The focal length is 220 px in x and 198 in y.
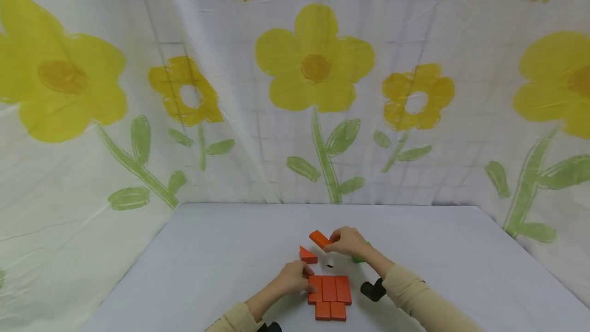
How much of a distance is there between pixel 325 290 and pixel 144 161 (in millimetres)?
577

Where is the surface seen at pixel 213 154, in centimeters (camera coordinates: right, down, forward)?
(-24.7, -3.9, 63.2)

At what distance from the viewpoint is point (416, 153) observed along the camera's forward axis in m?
0.62

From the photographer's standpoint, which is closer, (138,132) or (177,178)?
(138,132)

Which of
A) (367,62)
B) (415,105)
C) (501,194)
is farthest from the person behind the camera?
(501,194)

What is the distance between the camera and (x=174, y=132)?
0.59 m

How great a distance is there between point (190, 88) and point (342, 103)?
0.38 meters

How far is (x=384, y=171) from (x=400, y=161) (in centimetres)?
5.5

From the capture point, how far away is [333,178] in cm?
68.3

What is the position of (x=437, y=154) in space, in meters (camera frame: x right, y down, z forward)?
(0.398, -0.037, 0.623)

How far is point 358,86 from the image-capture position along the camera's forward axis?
527mm

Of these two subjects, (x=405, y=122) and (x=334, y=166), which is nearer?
(x=405, y=122)

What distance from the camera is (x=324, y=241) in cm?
51.7

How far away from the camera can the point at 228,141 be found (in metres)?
0.61

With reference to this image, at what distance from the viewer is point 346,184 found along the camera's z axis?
697mm

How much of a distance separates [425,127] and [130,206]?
78.0 centimetres

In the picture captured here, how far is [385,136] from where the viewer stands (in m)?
0.61

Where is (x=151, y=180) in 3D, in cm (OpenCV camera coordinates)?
(-41.0, 4.3, 60.8)

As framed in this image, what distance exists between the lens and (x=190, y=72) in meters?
0.51

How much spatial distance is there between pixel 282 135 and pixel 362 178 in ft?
0.95

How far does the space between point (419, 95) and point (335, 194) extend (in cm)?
38.9

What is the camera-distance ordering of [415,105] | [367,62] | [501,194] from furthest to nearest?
[501,194] → [415,105] → [367,62]

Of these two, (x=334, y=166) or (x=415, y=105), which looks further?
(x=334, y=166)
